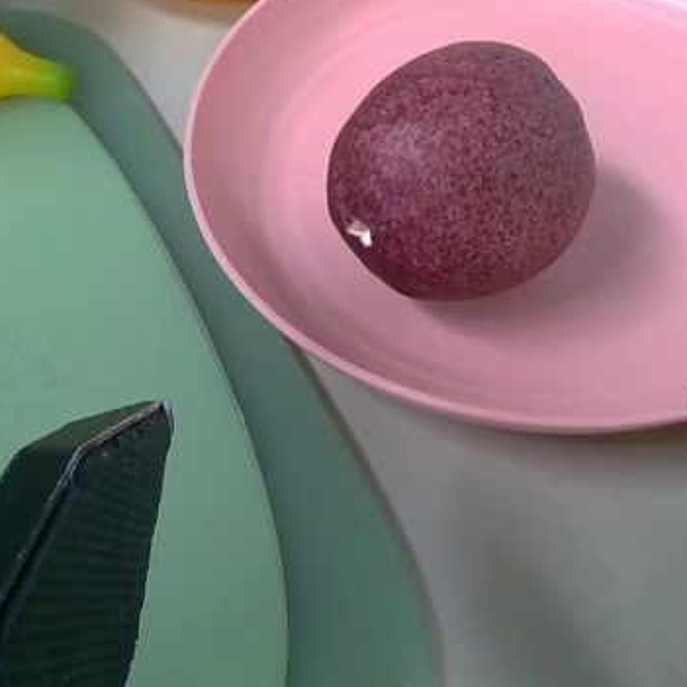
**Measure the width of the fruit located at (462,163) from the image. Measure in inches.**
2.4 inches

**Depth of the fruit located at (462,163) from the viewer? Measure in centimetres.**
16.6 centimetres

